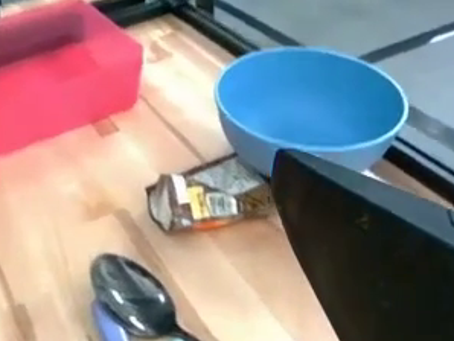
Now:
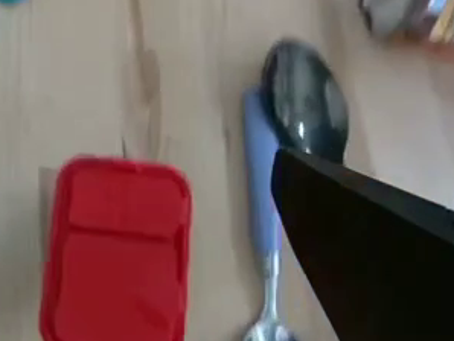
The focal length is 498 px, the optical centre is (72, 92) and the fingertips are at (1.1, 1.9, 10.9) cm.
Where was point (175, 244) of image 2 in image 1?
out of view
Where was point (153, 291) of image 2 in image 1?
out of view
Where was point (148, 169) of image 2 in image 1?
out of view
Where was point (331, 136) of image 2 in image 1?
[158, 311]
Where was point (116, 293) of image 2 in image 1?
out of view
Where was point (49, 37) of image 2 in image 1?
out of view
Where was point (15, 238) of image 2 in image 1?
out of view
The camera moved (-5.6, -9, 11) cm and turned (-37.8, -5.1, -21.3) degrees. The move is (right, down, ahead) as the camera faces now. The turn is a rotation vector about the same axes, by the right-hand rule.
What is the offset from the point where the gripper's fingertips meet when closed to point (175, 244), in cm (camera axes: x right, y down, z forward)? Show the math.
In image 1: out of view, so can't triangulate
Depth ~ 16.4 cm
Right of the camera = (x - centre x) * depth / focal length = (175 - 72) * 16.4 / 498 = 3.4 cm
Down from the camera = (y - centre y) * depth / focal length = (244 - 92) * 16.4 / 498 = 5.0 cm
Offset = (right, down, depth) - fingertips = (3.4, 5.0, 16.4) - (1.1, 1.9, 10.9) = (2.3, 3.1, 5.5) cm
Would closing now pinch that exact spot? no
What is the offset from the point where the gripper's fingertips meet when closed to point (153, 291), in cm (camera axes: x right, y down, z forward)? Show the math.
In image 1: out of view, so can't triangulate
Depth ~ 15.9 cm
Right of the camera = (x - centre x) * depth / focal length = (153 - 72) * 15.9 / 498 = 2.6 cm
Down from the camera = (y - centre y) * depth / focal length = (291 - 92) * 15.9 / 498 = 6.4 cm
Offset = (right, down, depth) - fingertips = (2.6, 6.4, 15.9) - (1.1, 1.9, 10.9) = (1.5, 4.5, 5.0) cm
Would closing now pinch that exact spot? no
